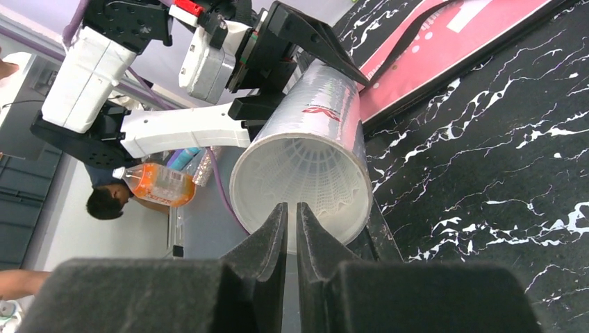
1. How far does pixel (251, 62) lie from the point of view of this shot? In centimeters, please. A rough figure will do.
27 cm
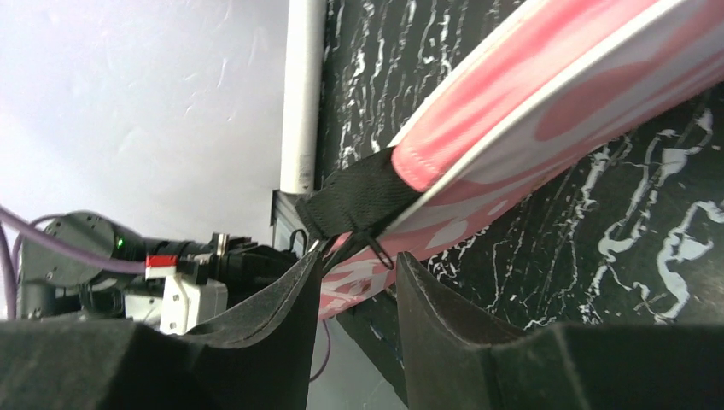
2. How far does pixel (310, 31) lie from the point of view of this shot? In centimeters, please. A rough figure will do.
64 cm
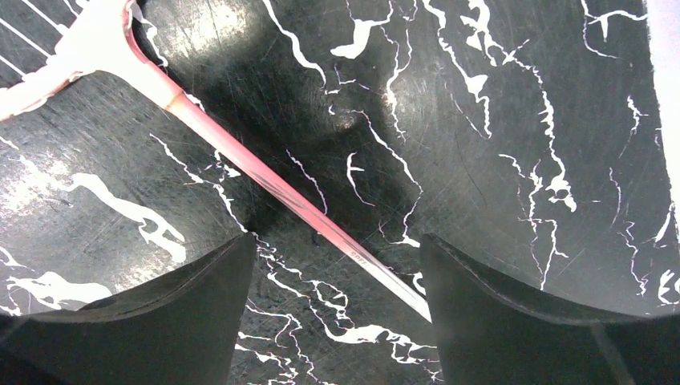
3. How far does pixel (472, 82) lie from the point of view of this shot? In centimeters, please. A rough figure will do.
13 cm
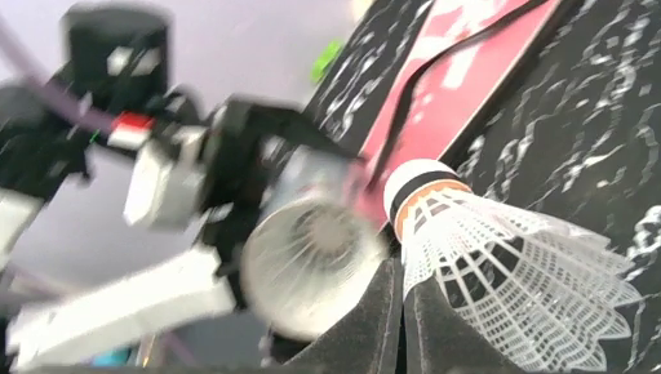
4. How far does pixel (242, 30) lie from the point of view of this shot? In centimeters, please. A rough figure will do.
83 cm
